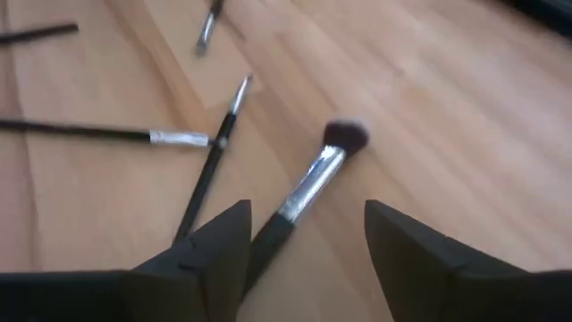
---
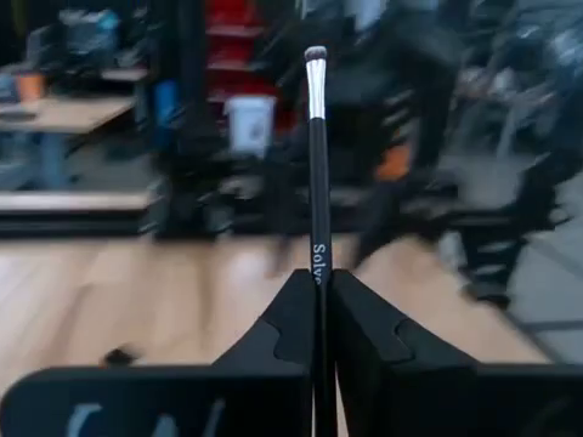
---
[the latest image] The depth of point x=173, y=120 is 50.5 cm.
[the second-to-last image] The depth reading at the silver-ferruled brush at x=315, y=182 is 14.3 cm.
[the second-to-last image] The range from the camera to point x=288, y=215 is 13.3 cm.
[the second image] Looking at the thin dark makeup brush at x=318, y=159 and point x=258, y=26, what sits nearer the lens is the thin dark makeup brush at x=318, y=159.
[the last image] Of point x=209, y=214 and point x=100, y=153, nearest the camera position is point x=209, y=214.
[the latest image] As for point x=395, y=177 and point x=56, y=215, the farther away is point x=56, y=215.
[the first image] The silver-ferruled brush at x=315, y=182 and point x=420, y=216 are 5.7 cm apart.
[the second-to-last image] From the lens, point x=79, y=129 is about 15.7 cm away.
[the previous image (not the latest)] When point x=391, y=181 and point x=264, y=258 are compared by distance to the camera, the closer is point x=264, y=258.
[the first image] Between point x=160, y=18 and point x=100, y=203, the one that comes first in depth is point x=100, y=203.
